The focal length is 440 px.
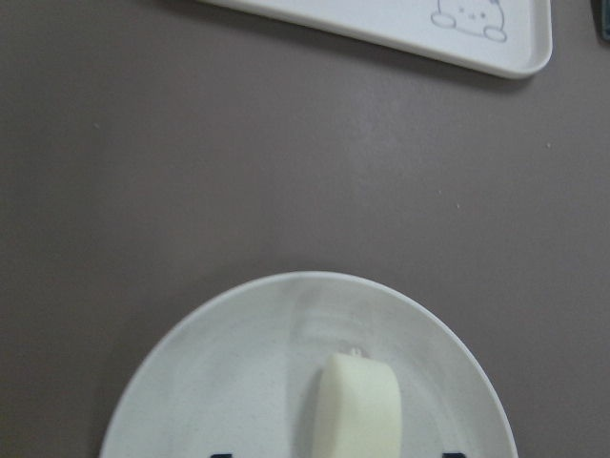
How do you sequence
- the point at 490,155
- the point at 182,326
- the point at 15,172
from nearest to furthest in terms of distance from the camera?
1. the point at 182,326
2. the point at 15,172
3. the point at 490,155

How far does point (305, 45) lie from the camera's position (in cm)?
30.2

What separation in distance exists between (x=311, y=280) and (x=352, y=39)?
0.183 meters

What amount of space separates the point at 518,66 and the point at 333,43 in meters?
0.138

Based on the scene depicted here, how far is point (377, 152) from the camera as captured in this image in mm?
288

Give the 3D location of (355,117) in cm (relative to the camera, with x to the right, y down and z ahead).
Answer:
(3.3, -7.5, 29.2)

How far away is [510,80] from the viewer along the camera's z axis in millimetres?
324

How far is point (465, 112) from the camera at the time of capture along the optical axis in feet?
1.012

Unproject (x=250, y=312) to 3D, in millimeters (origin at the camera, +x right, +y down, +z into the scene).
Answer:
(-28, 41, 225)

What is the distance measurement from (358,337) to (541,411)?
0.118 metres

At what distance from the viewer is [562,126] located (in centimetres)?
31.9

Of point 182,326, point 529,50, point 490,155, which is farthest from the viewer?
point 529,50

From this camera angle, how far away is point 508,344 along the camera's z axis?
26.4 centimetres

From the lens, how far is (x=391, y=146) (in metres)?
0.290

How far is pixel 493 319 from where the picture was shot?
0.267m

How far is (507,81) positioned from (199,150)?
0.226 m

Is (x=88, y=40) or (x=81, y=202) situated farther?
(x=88, y=40)

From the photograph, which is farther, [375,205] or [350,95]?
[350,95]

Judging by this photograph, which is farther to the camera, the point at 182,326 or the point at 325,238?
the point at 325,238

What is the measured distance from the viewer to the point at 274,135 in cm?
27.9

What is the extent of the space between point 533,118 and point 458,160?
72mm

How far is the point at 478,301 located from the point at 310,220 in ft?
0.372

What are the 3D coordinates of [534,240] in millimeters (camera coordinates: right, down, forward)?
(148, 6, 287)
